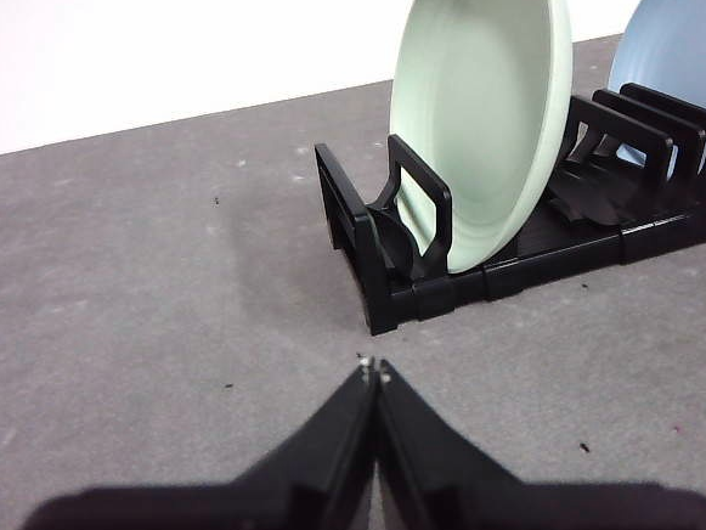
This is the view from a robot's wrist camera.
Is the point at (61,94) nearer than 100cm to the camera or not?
yes
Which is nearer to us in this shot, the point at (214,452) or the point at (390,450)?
the point at (390,450)
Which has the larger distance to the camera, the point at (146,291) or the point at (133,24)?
the point at (133,24)
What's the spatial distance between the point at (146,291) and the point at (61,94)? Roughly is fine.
~43cm
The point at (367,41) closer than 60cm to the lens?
no
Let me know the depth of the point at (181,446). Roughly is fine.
~28cm
